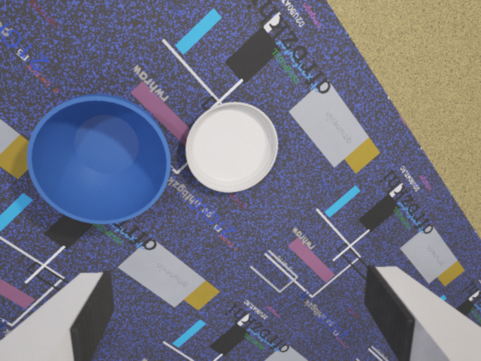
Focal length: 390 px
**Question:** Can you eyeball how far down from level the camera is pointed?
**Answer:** 64°

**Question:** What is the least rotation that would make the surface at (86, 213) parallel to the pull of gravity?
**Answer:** 5°

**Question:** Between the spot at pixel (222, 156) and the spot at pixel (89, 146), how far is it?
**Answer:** 10.0cm

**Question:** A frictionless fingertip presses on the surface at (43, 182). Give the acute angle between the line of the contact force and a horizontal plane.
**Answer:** 6°

